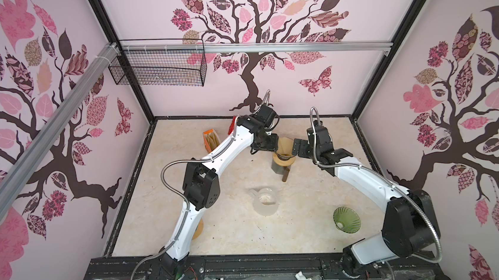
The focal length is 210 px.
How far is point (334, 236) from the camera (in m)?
0.830
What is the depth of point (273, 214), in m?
0.878
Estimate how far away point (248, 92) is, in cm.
116.4
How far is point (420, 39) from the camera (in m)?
0.893
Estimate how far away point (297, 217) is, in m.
0.879
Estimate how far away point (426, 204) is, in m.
0.450
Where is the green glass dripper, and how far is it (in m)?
(346, 219), 0.844 m
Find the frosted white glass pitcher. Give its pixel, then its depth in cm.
(265, 202), 91.6 cm
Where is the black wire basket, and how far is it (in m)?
(152, 62), 0.965 m
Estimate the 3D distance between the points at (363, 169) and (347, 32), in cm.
65.6
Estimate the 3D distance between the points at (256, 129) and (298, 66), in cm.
55.9
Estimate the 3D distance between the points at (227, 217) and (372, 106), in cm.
95.9
